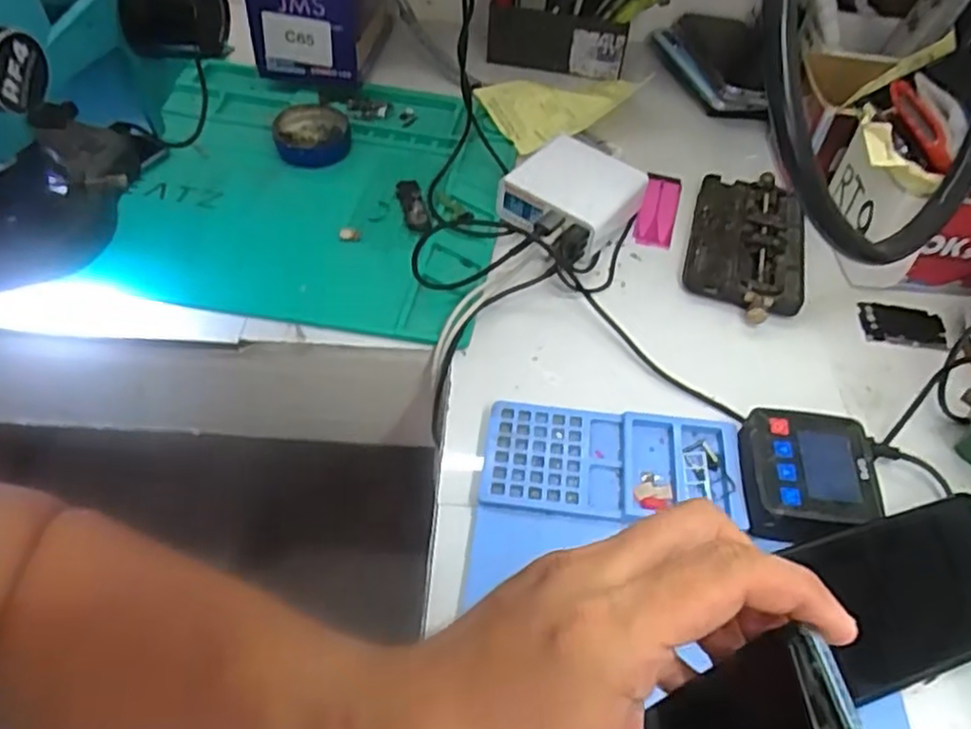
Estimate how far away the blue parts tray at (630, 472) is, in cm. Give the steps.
Edge pixels: (482, 460), (742, 484)
Real span ~ 15.5 cm
Apparent span = sqrt((742 - 482)**2 + (484 - 460)**2) = 261 px
Focal length ~ 720 px
Depth = focal length * real span / apparent span = 720 * 15.5 / 261 = 42.8 cm
